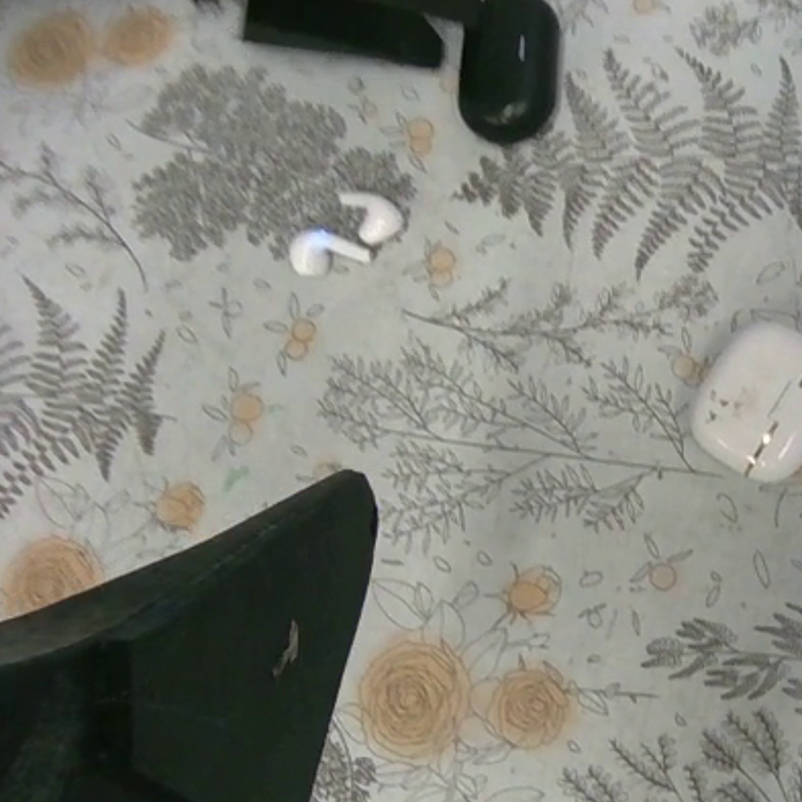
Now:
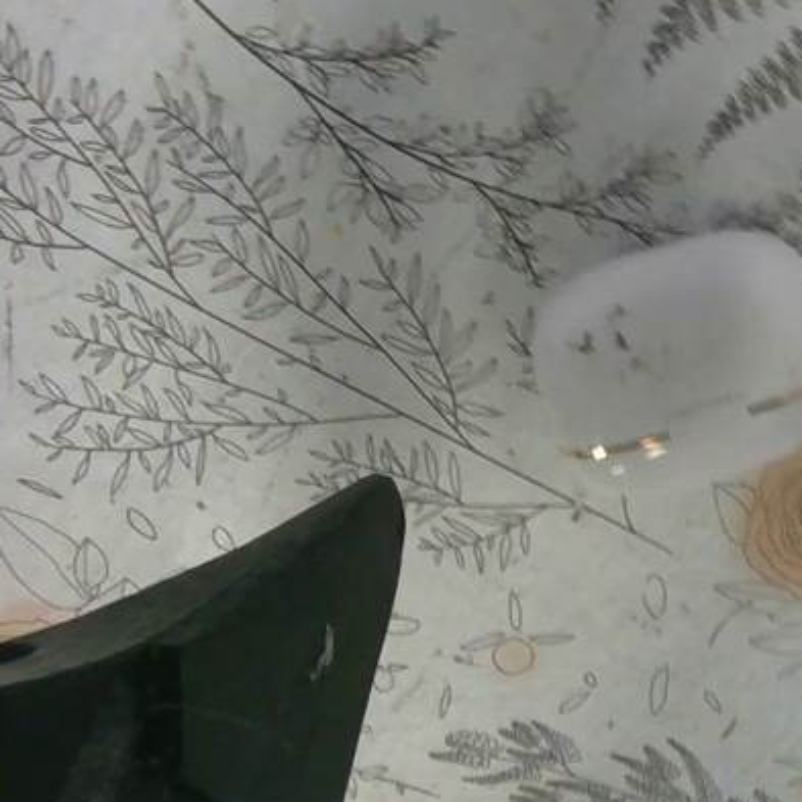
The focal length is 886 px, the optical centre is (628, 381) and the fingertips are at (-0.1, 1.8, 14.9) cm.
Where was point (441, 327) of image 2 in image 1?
[552, 403]
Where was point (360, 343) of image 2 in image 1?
[517, 427]
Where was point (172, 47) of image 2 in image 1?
[404, 335]
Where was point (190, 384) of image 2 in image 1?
[447, 478]
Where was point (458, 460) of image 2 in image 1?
[585, 467]
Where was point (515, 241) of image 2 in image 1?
[571, 350]
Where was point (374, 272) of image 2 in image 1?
[513, 391]
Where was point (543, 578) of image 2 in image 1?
[658, 519]
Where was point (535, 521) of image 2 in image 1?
[640, 486]
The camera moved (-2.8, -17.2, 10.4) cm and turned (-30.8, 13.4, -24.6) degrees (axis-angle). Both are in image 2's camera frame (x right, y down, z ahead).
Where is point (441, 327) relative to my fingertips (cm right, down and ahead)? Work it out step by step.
Same point in image 1: (552, 403)
Lens distortion: small
With the camera's turn undone = (552, 403) rotated by (30.8, -13.4, 24.6) degrees = (422, -213)
Parallax in y = -213 - 327 = -540 px
Pixels from centre = -213 - 381 = -594 px
Depth = (focal length · move down - pixels from centre · move ahead) / parallax = (886 · (-17.2) - (-594) · 10.4) / (-540) = (-15239.2 - (-6177.6)) / (-540) = -9061.6 / (-540) = 16.8 cm
Right of the camera = (x - centre x) · depth / focal length = (441 - 628) · 16.8 / 886 = -3.5 cm
Down from the camera = (y - centre y) · depth / focal length = (327 - 381) · 16.8 / 886 = -1.0 cm
Offset = (right, down, depth) - fingertips = (-3.5, -1.0, 16.8) - (-0.1, 1.8, 14.9) = (-3.4, -2.8, 1.9) cm
Between the fingers? no
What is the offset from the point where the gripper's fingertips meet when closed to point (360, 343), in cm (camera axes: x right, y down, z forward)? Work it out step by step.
Same point in image 1: (517, 427)
Lens distortion: small
With the camera's turn undone = (517, 427) rotated by (30.8, -13.4, 24.6) degrees = (370, -205)
Parallax in y = -205 - 343 = -548 px
Pixels from centre = -205 - 381 = -586 px
Depth = (focal length · move down - pixels from centre · move ahead) / parallax = (886 · (-17.2) - (-586) · 10.4) / (-548) = (-15239.2 - (-6094.4)) / (-548) = -9144.8 / (-548) = 16.7 cm
Right of the camera = (x - centre x) · depth / focal length = (360 - 628) · 16.7 / 886 = -5.1 cm
Down from the camera = (y - centre y) · depth / focal length = (343 - 381) · 16.7 / 886 = -0.7 cm
Offset = (right, down, depth) - fingertips = (-5.1, -0.7, 16.7) - (-0.1, 1.8, 14.9) = (-5.0, -2.5, 1.8) cm
Between the fingers? no
